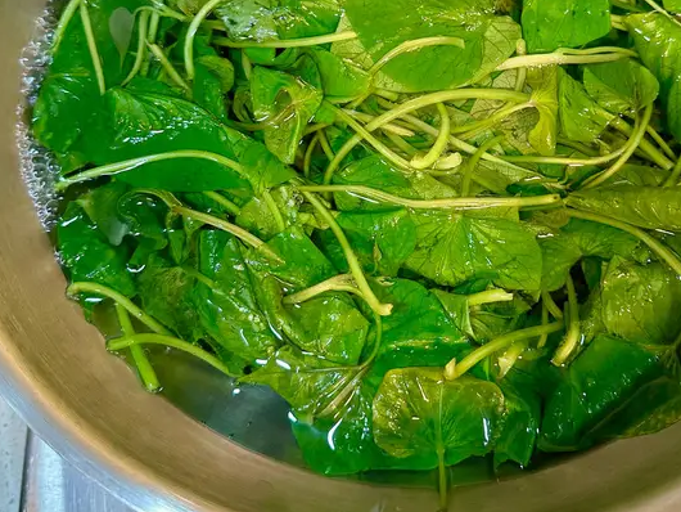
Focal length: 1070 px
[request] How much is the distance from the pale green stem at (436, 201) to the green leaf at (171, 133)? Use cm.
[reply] 8.6 cm.
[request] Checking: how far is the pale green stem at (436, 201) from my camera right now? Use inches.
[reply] 13.2 in.
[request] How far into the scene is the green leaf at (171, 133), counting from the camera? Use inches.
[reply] 13.3 in.
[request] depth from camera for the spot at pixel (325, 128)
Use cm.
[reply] 35.5 cm.
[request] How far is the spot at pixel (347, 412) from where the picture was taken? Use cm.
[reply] 33.6 cm.
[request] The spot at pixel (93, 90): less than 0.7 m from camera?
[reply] Yes.
